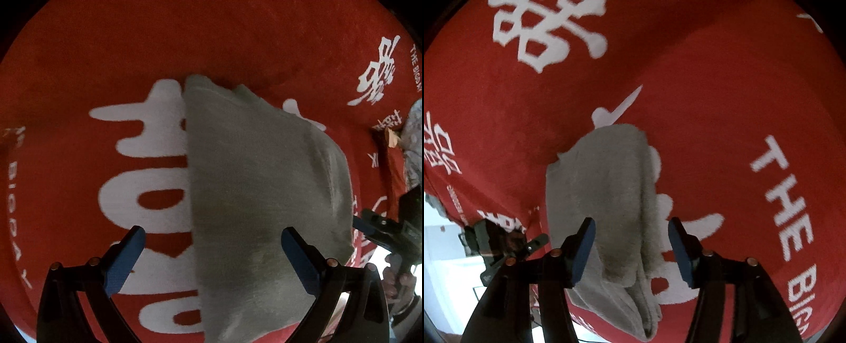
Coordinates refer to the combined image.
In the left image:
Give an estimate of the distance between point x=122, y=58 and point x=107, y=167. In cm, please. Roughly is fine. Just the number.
11

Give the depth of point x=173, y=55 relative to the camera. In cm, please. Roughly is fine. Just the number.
11

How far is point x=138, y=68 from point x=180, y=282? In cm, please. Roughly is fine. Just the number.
21

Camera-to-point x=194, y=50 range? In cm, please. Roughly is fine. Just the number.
11

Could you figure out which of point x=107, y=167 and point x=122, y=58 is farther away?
point x=107, y=167

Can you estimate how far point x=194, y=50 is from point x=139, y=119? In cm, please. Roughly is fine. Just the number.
9

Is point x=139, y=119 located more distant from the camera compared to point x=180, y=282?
yes

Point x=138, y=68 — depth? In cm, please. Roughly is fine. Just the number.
11

